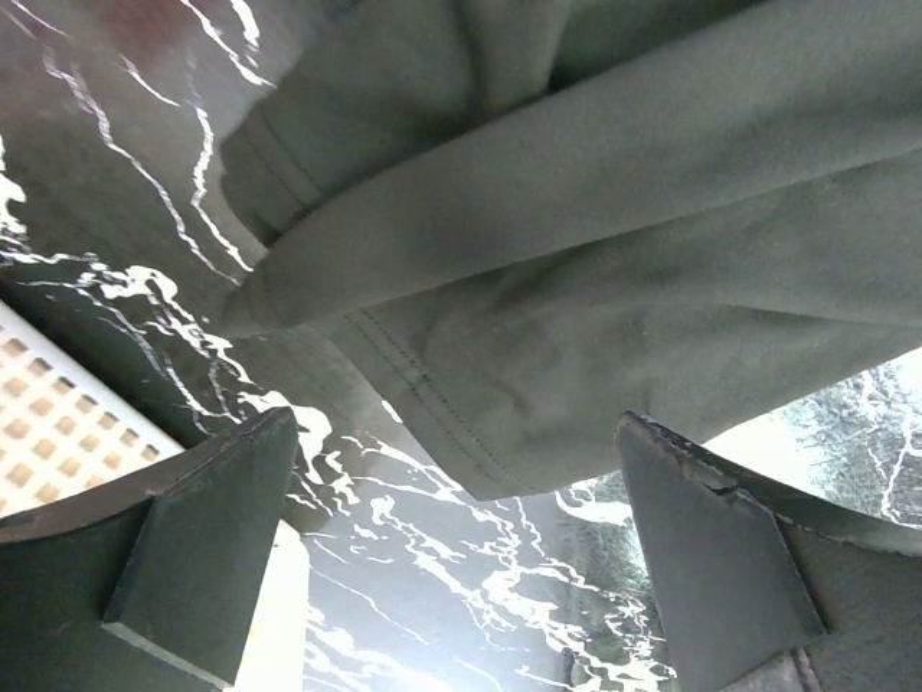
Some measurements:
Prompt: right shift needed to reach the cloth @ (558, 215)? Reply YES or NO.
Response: YES.

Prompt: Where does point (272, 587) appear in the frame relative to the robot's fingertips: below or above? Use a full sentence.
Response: Point (272, 587) appears below the robot's fingertips in the frame.

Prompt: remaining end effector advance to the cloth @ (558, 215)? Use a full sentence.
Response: In the gripper's forward direction, the gap from the tips to the cloth @ (558, 215) measures 3.1 cm.

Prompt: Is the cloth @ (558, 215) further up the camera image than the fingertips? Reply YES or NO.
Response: YES.

